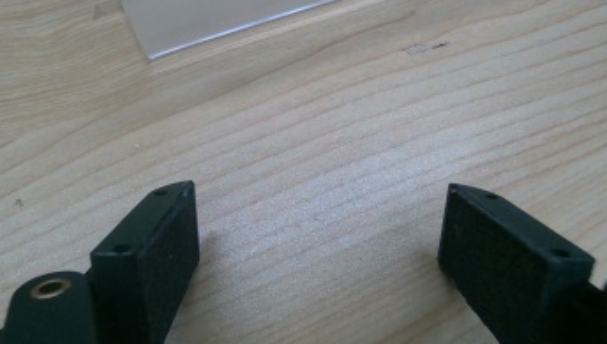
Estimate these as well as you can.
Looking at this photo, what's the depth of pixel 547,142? 130 mm.
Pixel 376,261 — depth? 105 mm.
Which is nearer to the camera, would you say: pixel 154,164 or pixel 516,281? Pixel 516,281.
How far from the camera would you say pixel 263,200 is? 113 mm.
